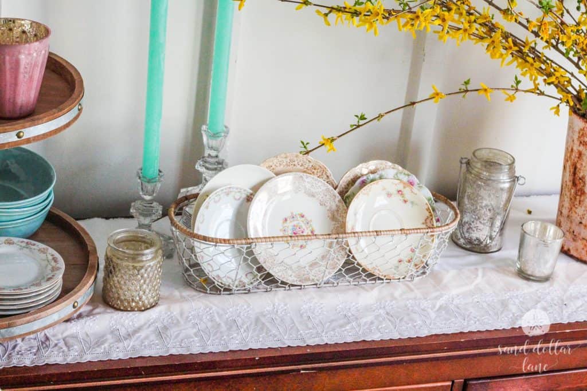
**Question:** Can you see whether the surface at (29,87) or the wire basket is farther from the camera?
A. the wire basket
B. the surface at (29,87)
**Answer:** A.

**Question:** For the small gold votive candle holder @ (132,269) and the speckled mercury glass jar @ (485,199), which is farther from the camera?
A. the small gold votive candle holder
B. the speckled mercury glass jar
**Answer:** B.

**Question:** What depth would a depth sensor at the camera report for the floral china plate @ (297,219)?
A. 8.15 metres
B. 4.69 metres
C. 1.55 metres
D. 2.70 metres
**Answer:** C.

